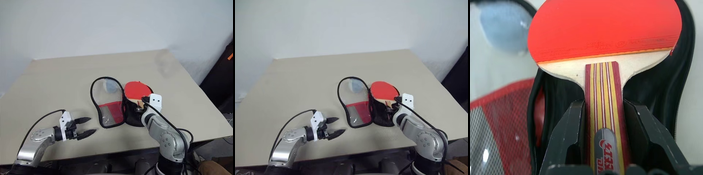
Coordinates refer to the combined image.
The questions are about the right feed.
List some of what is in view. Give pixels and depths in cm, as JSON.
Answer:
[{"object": "paddle", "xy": [604, 29], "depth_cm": 12.0}]

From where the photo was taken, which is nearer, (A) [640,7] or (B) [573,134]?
(B) [573,134]

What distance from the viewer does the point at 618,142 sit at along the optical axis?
75 mm

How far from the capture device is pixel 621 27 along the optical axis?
11.8 centimetres

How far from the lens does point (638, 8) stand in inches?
4.69

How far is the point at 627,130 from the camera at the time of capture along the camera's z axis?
7.8cm

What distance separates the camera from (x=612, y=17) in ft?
0.40

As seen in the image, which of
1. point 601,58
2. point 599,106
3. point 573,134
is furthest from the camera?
point 601,58

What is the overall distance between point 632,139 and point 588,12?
0.11 metres

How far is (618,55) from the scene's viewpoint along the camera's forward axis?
0.365ft

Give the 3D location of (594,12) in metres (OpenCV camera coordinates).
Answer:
(0.009, -0.066, 0.126)

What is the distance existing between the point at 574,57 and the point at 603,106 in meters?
0.05

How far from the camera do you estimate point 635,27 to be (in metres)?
0.12

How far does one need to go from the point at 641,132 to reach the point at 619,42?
0.248 ft

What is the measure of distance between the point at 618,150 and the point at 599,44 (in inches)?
3.15

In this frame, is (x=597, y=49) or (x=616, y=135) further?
(x=597, y=49)

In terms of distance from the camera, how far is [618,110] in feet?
0.27

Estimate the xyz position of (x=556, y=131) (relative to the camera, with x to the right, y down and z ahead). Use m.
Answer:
(-0.013, 0.020, 0.064)
